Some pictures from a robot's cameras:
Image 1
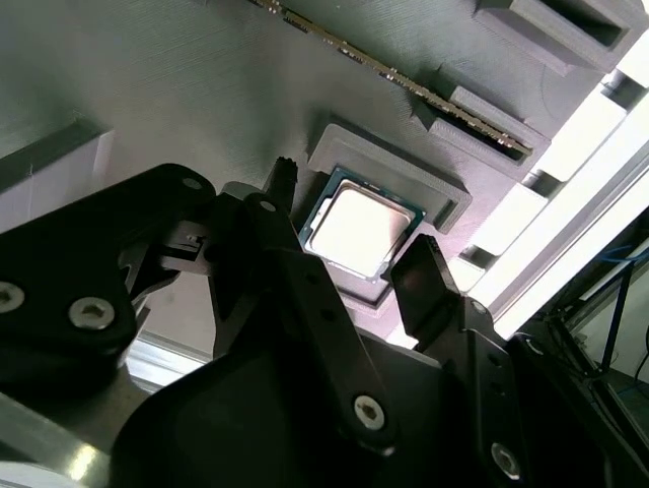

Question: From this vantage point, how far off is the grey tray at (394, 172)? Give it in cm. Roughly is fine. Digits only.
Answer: 14

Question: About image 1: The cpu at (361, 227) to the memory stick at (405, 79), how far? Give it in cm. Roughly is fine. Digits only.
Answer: 5

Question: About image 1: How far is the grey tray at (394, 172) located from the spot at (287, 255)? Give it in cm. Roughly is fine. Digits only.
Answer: 6

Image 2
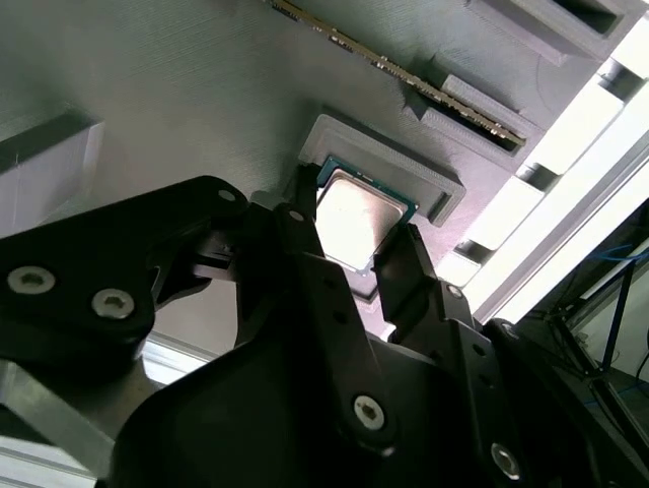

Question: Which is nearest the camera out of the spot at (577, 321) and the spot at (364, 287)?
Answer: spot at (364, 287)

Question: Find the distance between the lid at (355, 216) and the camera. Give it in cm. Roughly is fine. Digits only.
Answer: 14

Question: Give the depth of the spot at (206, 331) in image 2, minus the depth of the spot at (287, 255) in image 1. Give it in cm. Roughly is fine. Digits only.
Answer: 10

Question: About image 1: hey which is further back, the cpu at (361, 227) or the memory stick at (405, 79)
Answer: cpu

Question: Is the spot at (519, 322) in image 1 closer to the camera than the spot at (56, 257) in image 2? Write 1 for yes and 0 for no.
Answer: 0

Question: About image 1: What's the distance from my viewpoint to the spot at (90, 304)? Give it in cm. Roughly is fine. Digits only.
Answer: 6

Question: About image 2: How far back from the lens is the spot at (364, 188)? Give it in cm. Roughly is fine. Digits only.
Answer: 14

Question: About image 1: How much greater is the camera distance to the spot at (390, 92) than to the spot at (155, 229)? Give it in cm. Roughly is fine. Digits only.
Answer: 4

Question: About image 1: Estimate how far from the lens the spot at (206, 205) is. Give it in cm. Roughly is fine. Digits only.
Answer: 11

